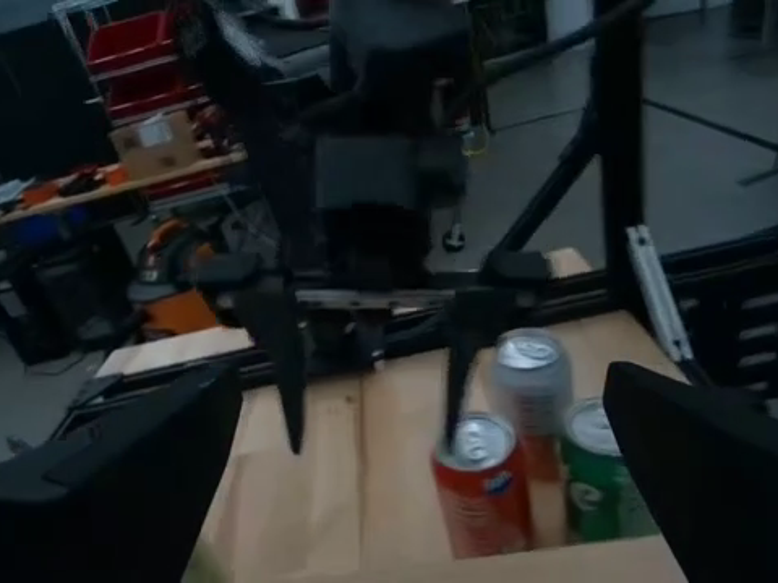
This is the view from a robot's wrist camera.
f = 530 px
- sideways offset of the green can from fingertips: Right 13.2 cm.
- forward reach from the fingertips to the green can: 16.8 cm.
